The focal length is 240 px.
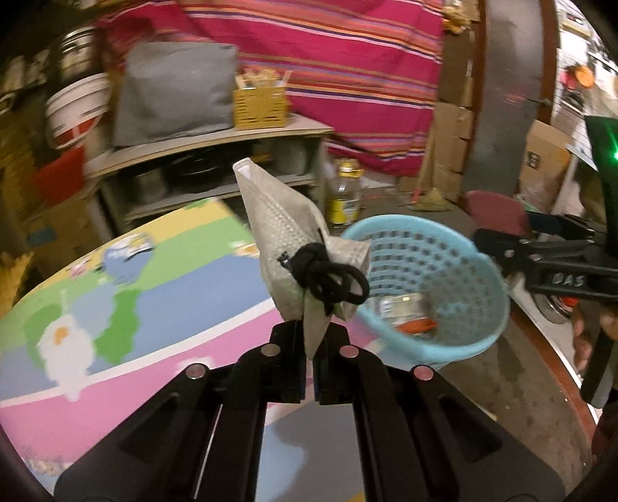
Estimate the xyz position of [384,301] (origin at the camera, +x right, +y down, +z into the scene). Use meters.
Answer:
(0.144, 0.106, 0.428)

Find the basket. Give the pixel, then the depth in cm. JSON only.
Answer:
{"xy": [491, 271], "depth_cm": 27.9}

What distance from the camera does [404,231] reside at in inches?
14.77

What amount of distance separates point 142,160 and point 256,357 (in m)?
0.682

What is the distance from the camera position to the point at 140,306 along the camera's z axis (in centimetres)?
23.5

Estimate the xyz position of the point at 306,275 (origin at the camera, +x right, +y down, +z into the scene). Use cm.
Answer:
(-0.1, 1.0, 8.2)

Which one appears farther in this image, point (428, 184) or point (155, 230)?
point (428, 184)

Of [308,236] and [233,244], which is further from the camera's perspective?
[233,244]

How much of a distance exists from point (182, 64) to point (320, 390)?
80.9 centimetres

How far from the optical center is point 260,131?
63.1cm

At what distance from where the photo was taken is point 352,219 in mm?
1165

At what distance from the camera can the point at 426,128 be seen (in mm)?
1295

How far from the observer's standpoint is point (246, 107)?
601mm

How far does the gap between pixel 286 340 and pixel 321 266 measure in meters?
0.032

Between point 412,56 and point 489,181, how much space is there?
3.001 ft

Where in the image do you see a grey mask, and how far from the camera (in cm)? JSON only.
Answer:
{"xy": [287, 247], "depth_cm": 8.6}

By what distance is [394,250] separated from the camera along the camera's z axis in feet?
1.297

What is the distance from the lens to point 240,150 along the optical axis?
0.802 metres

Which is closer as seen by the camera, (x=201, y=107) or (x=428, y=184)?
(x=201, y=107)
